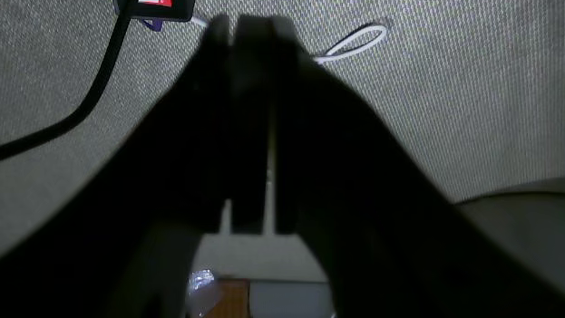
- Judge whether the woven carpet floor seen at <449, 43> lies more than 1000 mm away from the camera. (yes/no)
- no
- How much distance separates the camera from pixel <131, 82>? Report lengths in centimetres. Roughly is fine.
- approximately 81 cm
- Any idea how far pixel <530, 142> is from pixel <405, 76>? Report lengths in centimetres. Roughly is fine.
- approximately 33 cm
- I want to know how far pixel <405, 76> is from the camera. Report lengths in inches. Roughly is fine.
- approximately 32 in
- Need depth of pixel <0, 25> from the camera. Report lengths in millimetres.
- approximately 702 mm
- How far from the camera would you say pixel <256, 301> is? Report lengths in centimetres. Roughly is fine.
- approximately 152 cm
